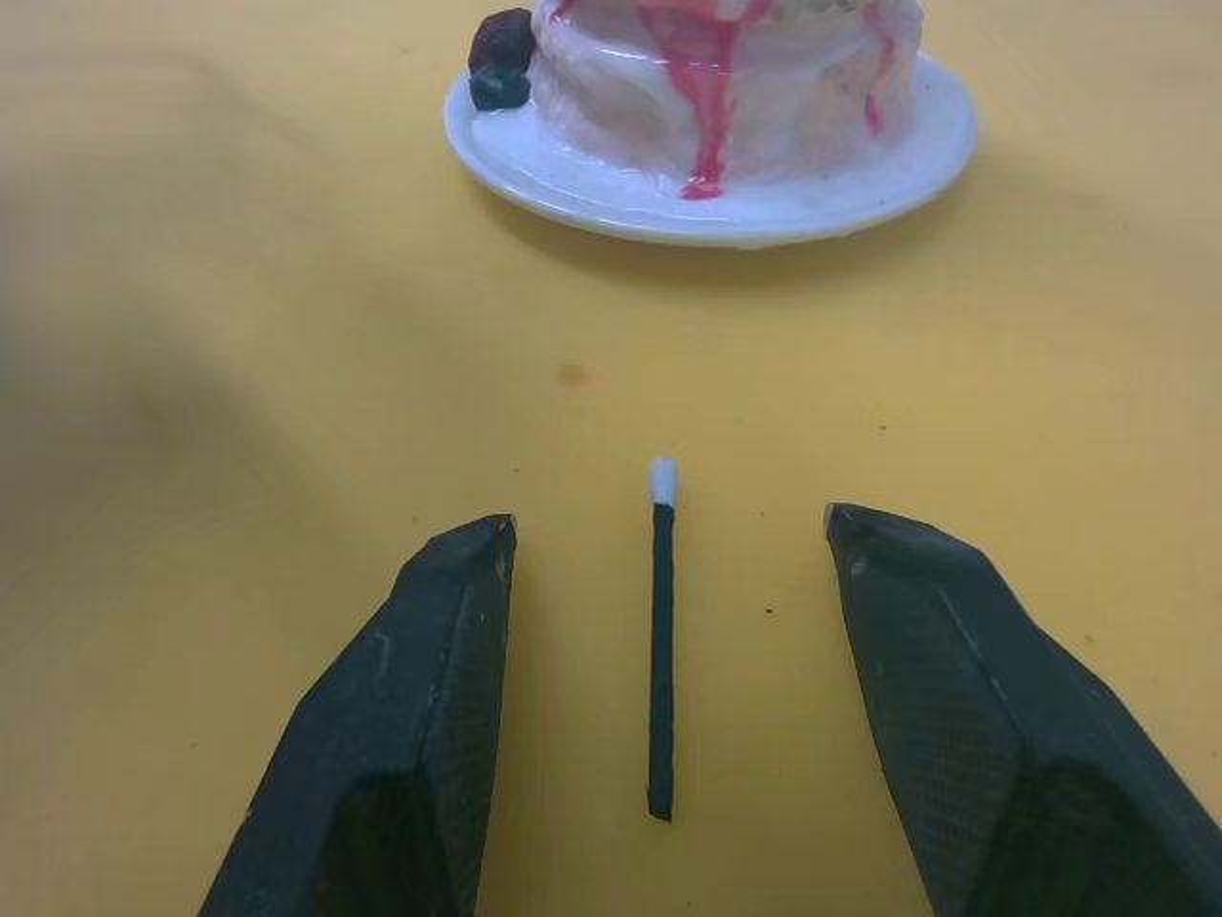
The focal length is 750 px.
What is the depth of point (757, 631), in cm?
9.7
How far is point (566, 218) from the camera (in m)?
0.146
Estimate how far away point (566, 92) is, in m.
0.155
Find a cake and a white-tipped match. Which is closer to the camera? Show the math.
Cake: at (707, 94), depth ~ 13.4 cm
White-tipped match: at (663, 476), depth ~ 11.1 cm
Compare the depths: 11.1 < 13.4
Closer: white-tipped match
